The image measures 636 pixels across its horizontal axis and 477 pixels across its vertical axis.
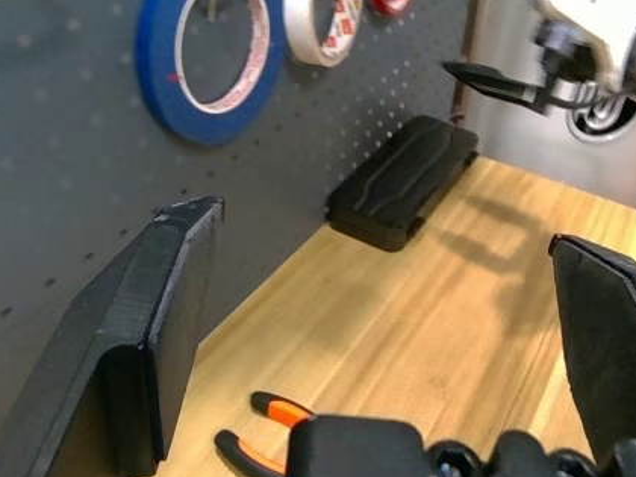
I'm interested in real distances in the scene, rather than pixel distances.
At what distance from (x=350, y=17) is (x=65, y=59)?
0.745 feet

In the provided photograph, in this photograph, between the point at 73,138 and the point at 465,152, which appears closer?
the point at 73,138

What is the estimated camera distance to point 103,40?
28.3 centimetres

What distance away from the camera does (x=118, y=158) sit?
0.31 m

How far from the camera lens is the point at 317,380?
44.6 cm

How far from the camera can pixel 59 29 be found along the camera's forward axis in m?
0.27

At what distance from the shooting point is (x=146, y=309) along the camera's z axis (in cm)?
8.7

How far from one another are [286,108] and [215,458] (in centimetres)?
24.1

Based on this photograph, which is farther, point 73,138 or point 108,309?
point 73,138

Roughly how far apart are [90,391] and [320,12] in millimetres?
368

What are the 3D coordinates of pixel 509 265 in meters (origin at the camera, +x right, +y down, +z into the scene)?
(0.168, 0.024, 0.517)

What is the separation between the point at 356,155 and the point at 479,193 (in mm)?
159

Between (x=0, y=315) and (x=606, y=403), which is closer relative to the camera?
(x=606, y=403)

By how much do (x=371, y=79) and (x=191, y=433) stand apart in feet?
1.03

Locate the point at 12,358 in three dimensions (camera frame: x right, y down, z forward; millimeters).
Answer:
(-145, 57, 296)

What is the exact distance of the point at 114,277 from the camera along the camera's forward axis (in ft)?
0.30

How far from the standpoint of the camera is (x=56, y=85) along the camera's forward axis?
27.2cm

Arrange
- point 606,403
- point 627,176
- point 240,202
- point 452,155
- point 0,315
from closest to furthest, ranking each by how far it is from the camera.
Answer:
point 606,403 → point 0,315 → point 240,202 → point 452,155 → point 627,176

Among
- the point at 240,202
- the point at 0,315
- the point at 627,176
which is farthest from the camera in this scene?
the point at 627,176

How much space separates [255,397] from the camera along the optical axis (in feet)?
1.42

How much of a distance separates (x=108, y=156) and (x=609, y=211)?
46.7 cm

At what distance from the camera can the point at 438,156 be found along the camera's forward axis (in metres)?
0.61

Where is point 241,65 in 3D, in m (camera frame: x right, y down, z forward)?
(-0.046, -0.104, 0.358)
